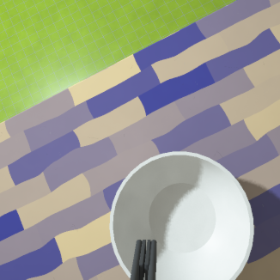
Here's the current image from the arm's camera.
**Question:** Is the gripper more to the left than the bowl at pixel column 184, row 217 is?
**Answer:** Yes

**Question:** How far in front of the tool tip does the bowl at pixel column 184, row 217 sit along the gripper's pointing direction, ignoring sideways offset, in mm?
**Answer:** 86 millimeters

